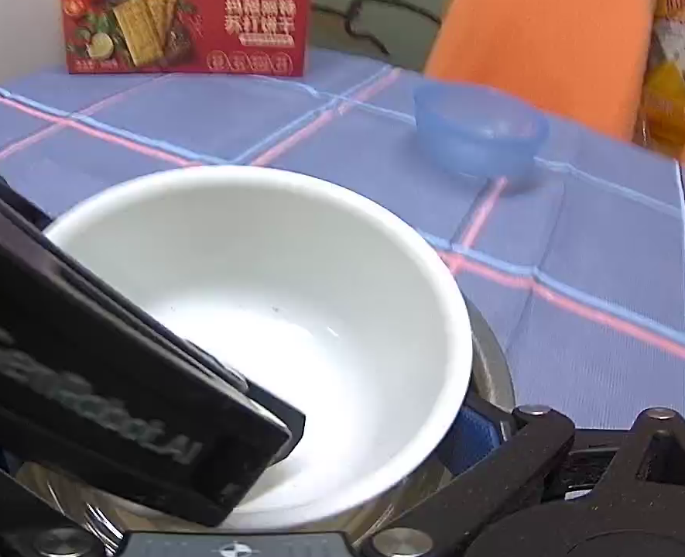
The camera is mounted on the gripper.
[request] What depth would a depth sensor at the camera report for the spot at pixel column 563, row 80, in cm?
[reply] About 85.2 cm.
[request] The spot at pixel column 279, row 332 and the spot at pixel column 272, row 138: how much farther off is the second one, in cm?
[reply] About 25.8 cm.
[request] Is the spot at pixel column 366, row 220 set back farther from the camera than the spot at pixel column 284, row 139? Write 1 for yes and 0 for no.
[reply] 0
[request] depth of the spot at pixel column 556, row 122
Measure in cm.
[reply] About 51.1 cm.
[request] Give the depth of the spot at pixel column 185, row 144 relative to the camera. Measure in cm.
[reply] About 39.2 cm.
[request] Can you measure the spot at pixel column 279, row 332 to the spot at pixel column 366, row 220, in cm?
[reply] About 3.8 cm.
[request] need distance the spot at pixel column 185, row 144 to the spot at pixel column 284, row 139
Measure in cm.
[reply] About 7.2 cm.
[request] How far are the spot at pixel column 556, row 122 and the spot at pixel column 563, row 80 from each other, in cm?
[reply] About 41.1 cm.
